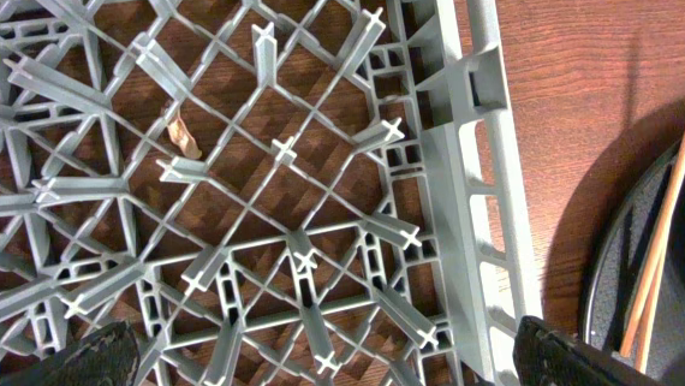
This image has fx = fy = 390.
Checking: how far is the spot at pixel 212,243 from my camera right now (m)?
0.261 m
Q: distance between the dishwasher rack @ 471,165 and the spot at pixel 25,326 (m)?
0.294 m
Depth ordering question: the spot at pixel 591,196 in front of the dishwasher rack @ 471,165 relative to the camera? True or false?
false
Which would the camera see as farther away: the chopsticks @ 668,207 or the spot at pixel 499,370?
the chopsticks @ 668,207
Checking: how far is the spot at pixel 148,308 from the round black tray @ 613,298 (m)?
0.350 m
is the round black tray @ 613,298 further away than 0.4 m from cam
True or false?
false
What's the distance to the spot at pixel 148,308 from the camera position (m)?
0.249 m
